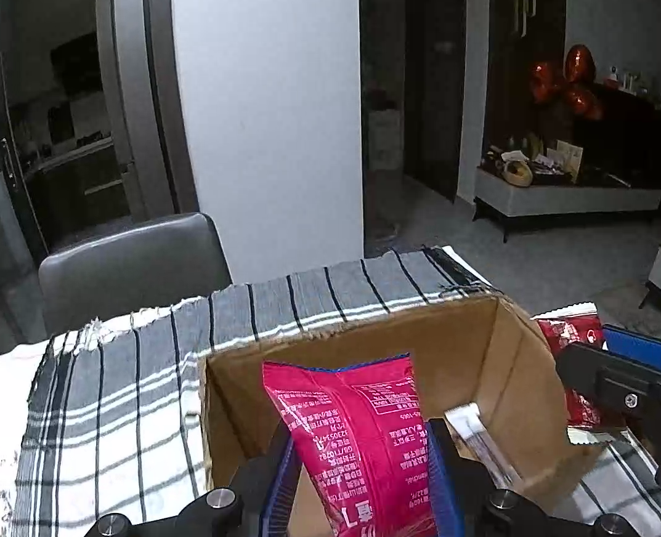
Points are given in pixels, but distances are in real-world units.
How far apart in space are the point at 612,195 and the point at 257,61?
2581 millimetres

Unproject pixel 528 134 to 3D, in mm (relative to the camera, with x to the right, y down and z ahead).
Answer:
(1309, -973, 2236)

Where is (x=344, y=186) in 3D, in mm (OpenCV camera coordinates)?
(49, -303, 1383)

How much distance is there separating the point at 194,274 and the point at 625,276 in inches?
94.32

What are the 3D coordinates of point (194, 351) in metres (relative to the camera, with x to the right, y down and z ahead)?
(-0.180, 0.103, 0.467)

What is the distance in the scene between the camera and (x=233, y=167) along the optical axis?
1.231 m

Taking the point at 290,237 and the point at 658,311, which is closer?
the point at 290,237

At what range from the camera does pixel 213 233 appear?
612 millimetres

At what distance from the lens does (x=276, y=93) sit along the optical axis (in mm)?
1145

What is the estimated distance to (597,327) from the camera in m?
0.131

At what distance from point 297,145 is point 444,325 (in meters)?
1.108

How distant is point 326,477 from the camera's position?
92 millimetres

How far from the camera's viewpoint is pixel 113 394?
40.8 centimetres

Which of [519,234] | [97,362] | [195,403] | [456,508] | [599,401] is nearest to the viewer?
[456,508]

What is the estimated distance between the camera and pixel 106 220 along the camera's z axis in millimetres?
2865

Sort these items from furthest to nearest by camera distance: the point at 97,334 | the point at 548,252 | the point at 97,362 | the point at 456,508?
the point at 548,252 > the point at 97,334 > the point at 97,362 > the point at 456,508

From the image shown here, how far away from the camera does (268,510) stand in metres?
0.071

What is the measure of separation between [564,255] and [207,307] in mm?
2251

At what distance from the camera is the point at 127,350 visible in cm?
48.0

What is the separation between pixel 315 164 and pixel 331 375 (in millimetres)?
1261

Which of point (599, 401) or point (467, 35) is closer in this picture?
point (599, 401)

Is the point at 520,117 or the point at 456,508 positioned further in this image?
the point at 520,117

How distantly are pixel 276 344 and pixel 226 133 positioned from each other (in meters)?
1.095
